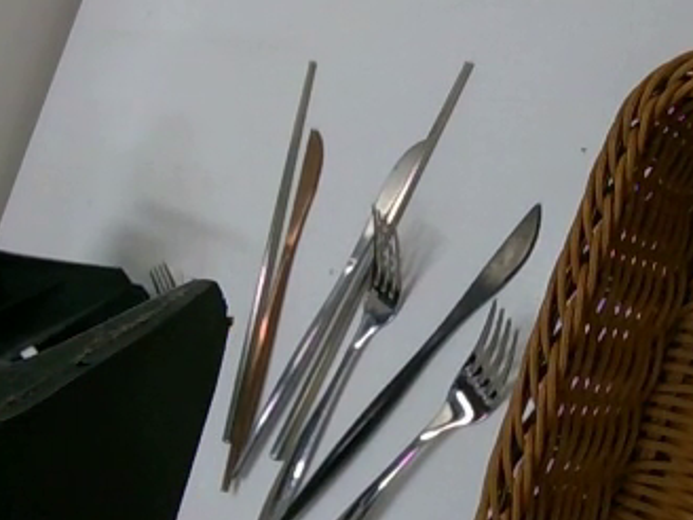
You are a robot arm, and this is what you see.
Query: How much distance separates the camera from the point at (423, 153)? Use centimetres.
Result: About 43.1 cm from the camera.
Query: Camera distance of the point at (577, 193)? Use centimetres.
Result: I'd say 35.2 cm.
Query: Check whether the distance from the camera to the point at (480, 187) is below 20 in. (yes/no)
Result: Yes
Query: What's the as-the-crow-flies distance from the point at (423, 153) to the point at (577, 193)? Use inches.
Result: About 4.1 in, straight-line.
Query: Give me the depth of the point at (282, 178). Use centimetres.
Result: Its depth is about 52.0 cm.
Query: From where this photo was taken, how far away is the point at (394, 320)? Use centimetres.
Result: About 42.2 cm.
